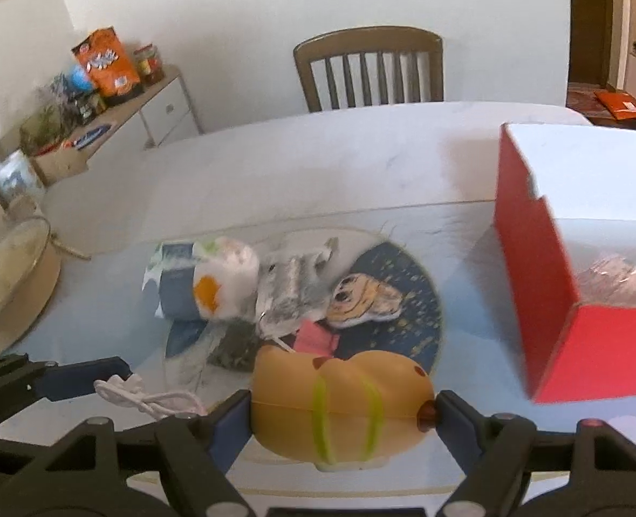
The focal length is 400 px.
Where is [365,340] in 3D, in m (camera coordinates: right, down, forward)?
(0.037, 0.064, 0.311)

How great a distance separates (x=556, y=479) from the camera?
177 millimetres

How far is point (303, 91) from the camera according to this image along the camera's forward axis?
1.234 m

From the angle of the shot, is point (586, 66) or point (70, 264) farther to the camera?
point (586, 66)

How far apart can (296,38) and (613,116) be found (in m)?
2.230

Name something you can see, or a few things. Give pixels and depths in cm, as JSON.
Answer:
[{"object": "tissue pack", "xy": [205, 286], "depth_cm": 34.3}, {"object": "foil packet", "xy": [292, 280], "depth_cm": 35.6}, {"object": "pink binder clip", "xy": [316, 337], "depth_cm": 30.3}, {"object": "yellow squishy toy", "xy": [340, 388], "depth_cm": 11.8}, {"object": "red box", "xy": [599, 345], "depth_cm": 17.9}, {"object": "dark bag", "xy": [235, 348], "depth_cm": 30.0}]

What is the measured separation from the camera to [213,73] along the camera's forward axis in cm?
123.9

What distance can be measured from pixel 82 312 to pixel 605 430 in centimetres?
50.2

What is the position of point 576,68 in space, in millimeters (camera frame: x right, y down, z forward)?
(1878, -1502, 2308)

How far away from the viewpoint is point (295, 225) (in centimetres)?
44.2

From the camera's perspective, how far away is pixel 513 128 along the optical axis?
1.014ft

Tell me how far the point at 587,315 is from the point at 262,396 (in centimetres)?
15.9

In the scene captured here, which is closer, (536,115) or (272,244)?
(272,244)

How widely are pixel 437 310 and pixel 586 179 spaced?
20.4 cm

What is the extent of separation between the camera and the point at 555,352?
7.61 inches

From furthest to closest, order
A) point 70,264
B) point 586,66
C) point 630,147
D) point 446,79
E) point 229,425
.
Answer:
point 586,66 → point 446,79 → point 70,264 → point 630,147 → point 229,425

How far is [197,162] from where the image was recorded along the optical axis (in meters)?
0.634

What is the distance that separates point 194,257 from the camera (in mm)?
351
